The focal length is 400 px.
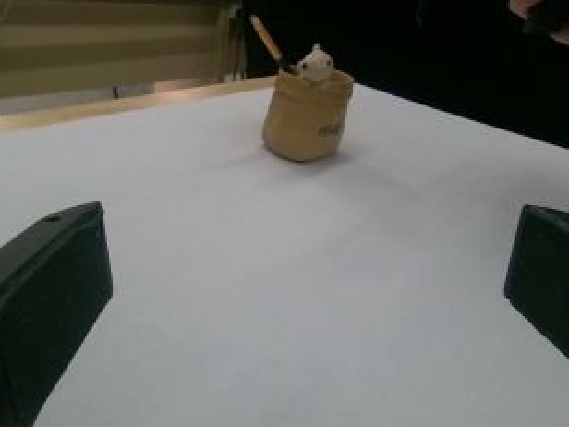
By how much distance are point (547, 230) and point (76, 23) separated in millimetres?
1709

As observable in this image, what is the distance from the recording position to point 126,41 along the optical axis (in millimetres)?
1591

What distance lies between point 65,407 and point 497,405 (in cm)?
19.5

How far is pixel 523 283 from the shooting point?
0.301ft

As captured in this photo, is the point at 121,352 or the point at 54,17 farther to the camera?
the point at 54,17

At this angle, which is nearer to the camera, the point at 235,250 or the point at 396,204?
the point at 235,250

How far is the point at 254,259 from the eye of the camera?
25.8 centimetres

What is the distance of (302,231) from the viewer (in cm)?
29.4

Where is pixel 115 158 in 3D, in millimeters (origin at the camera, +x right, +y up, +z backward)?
(-150, 49, -348)

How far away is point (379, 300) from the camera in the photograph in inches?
9.60

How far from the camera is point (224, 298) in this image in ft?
0.74

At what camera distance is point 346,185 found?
36.9 cm

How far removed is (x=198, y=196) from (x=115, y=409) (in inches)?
7.03

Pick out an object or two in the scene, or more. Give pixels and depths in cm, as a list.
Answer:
- stick (270,43): 36.3 cm
- tan pot (305,124): 37.4 cm

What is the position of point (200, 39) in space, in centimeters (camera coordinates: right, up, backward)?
(-39.4, 81.3, -185.2)

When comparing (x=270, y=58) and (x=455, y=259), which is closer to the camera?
(x=455, y=259)

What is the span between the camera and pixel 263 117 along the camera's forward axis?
49.2 centimetres

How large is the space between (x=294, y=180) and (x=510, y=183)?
233mm
